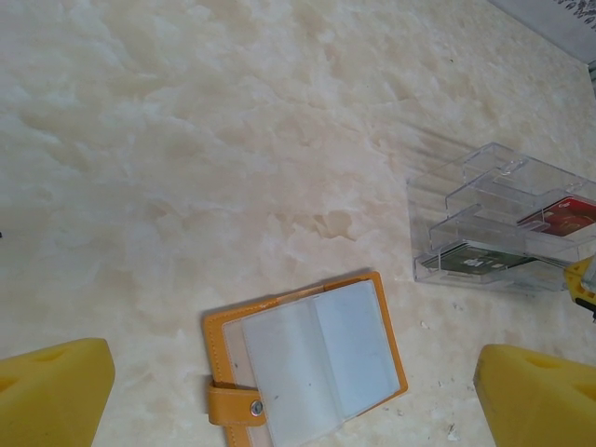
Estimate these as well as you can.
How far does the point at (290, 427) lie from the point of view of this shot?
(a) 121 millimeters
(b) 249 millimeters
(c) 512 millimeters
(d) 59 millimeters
b
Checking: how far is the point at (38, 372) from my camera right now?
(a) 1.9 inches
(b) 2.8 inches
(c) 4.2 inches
b
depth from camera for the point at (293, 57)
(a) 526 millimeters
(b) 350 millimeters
b
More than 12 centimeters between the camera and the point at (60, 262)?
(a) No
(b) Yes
b
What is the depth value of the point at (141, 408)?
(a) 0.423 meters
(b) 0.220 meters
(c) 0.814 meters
b
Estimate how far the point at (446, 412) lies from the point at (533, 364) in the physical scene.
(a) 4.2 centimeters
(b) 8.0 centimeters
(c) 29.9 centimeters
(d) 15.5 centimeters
c
